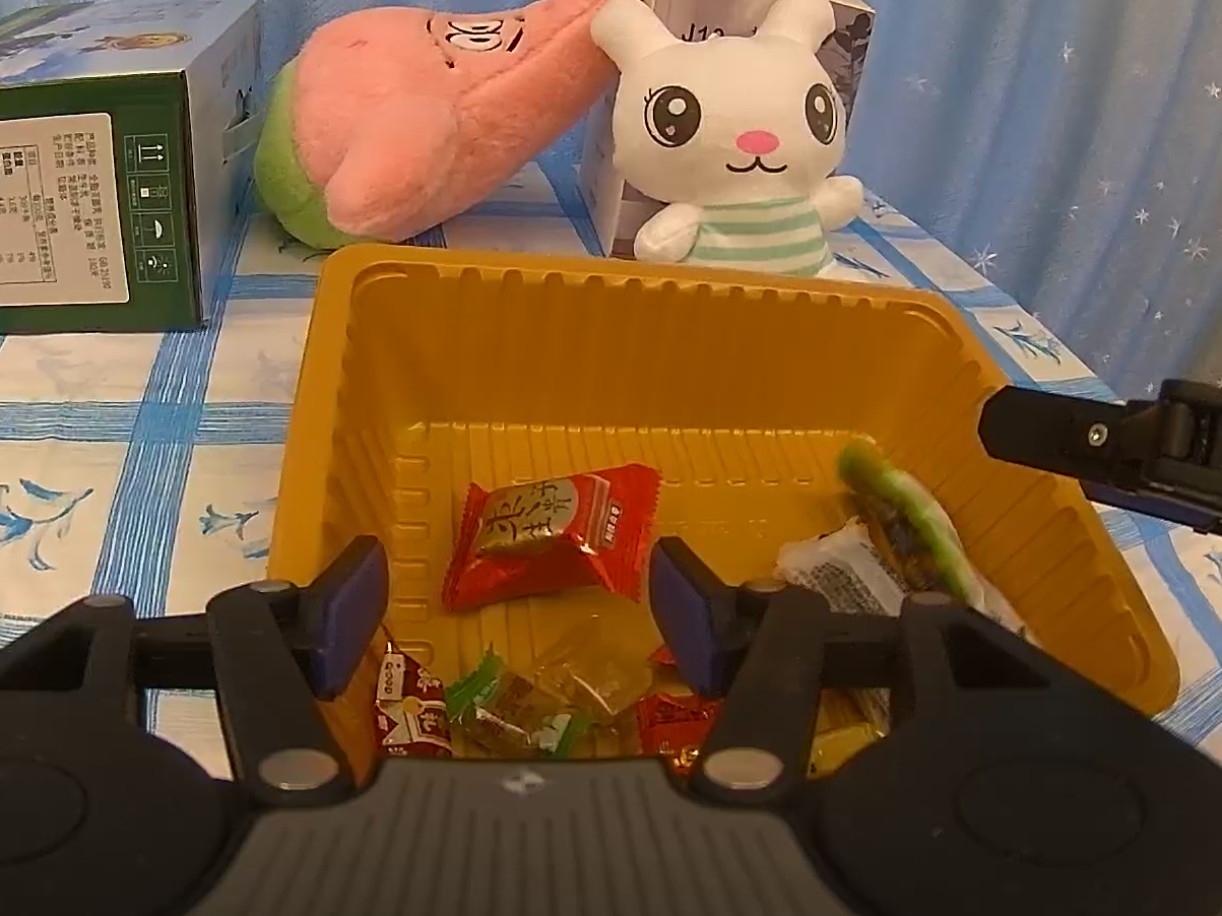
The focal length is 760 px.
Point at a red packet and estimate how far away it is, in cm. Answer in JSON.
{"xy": [553, 539], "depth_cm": 22.3}
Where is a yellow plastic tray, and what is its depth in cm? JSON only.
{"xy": [624, 336], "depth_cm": 29.3}
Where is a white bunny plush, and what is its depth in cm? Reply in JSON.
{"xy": [735, 143], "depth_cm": 33.1}
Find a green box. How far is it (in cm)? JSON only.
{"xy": [35, 194], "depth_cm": 28.4}
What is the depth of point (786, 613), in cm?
8.9
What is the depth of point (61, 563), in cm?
22.4
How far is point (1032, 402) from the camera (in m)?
0.15
